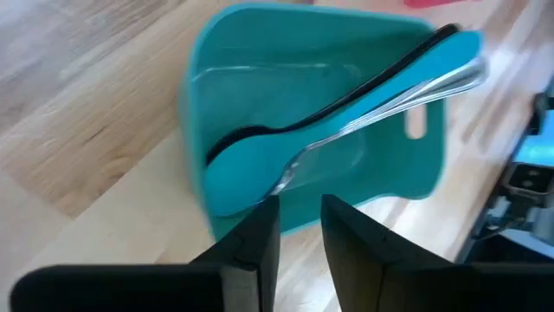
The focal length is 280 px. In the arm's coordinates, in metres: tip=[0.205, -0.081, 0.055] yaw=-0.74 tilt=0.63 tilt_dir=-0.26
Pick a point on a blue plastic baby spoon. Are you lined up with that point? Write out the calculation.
Blue plastic baby spoon: at (251, 169)
Where the gripper would land if lowered straight down: (248, 189)
Error right in the image ≈ 0.002 m
Error up in the image ≈ 0.011 m
Image right, in the arm's axes = (cos(yaw), sin(yaw)) = (cos(-0.74), sin(-0.74)) = (0.738, -0.674)
Image up, in the arm's axes = (-sin(yaw), cos(yaw)) = (0.674, 0.738)
Move = error right · image right + error up · image up = 0.002 · (0.738, -0.674) + 0.011 · (0.674, 0.738) = (0.009, 0.007) m
New position = tip + move = (0.205, -0.081) + (0.009, 0.007) = (0.214, -0.074) m
Distance to move = √(0.009² + 0.007²) = 0.011 m
Lined up (within 0.02 m)? 0.011 < 0.02, so yes
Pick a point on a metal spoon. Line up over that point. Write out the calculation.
Metal spoon: at (419, 94)
Where the gripper would land if lowered straight down: (248, 189)
Error right in the image ≈ 0.090 m
Error up in the image ≈ 0.053 m
Image right, in the arm's axes = (cos(yaw), sin(yaw)) = (cos(-0.74), sin(-0.74)) = (0.738, -0.674)
Image up, in the arm's axes = (-sin(yaw), cos(yaw)) = (0.674, 0.738)
Move = error right · image right + error up · image up = 0.090 · (0.738, -0.674) + 0.053 · (0.674, 0.738) = (0.102, -0.022) m
New position = tip + move = (0.205, -0.081) + (0.102, -0.022) = (0.307, -0.103) m
Distance to move = √(0.102² + (-0.022)²) = 0.104 m
Lined up before moving (within 0.02 m)? 0.104 ≥ 0.02, so no
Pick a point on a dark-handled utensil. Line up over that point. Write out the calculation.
Dark-handled utensil: at (374, 82)
Where the gripper would land if lowered straight down: (248, 189)
Error right in the image ≈ 0.066 m
Error up in the image ≈ 0.059 m
Image right, in the arm's axes = (cos(yaw), sin(yaw)) = (cos(-0.74), sin(-0.74)) = (0.738, -0.674)
Image up, in the arm's axes = (-sin(yaw), cos(yaw)) = (0.674, 0.738)
Move = error right · image right + error up · image up = 0.066 · (0.738, -0.674) + 0.059 · (0.674, 0.738) = (0.088, -0.001) m
New position = tip + move = (0.205, -0.081) + (0.088, -0.001) = (0.293, -0.082) m
Distance to move = √(0.088² + (-0.001)²) = 0.088 m
Lined up before moving (within 0.02 m)? 0.088 ≥ 0.02, so no
